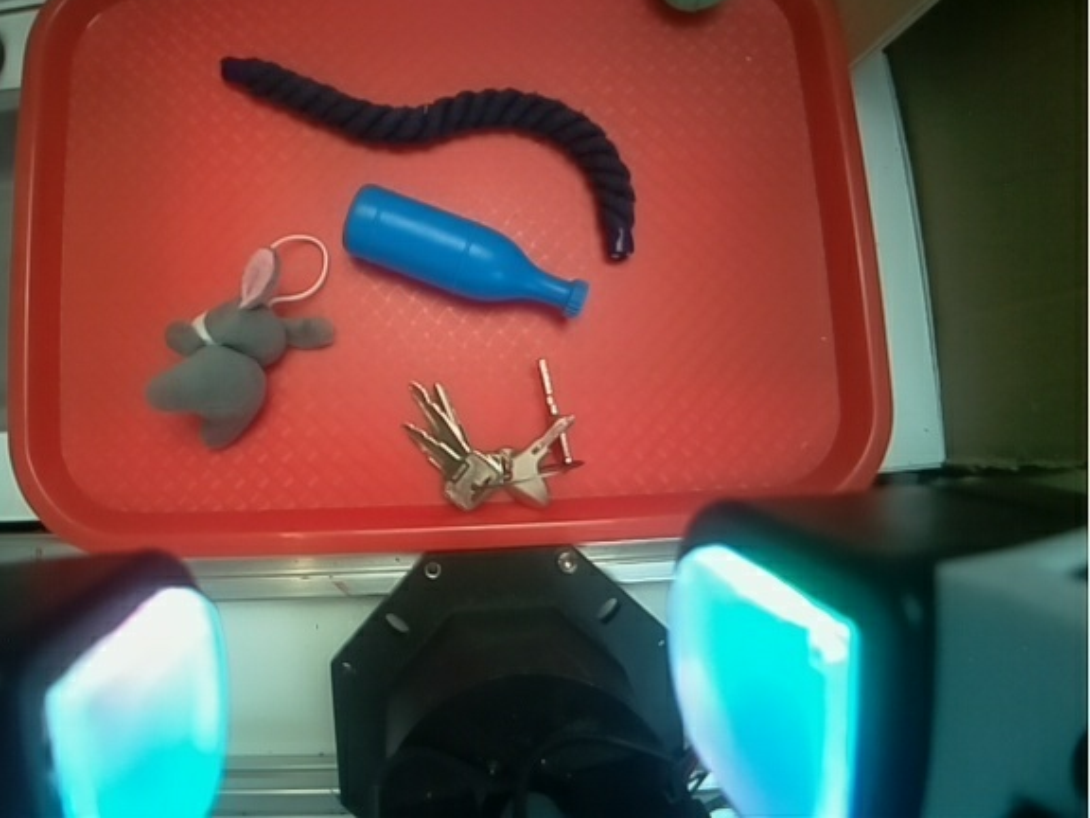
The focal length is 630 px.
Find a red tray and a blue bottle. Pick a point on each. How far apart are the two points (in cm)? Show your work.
Red tray: at (449, 175), depth ≈ 30.3 cm
Blue bottle: at (460, 252), depth ≈ 27.2 cm
Difference across the image ≈ 4.4 cm
Depth difference = 30.3 − 27.2 = 3.1 cm
Total distance = √(difference across the image² + depth difference²) = √(4.4² + 3.1²) = 5.4 cm
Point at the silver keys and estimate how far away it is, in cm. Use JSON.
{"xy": [470, 480], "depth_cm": 28.1}
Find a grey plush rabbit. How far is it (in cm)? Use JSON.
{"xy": [224, 372], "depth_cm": 27.2}
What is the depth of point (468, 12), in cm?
31.1
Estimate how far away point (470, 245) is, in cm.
27.2
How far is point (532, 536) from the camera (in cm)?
27.5
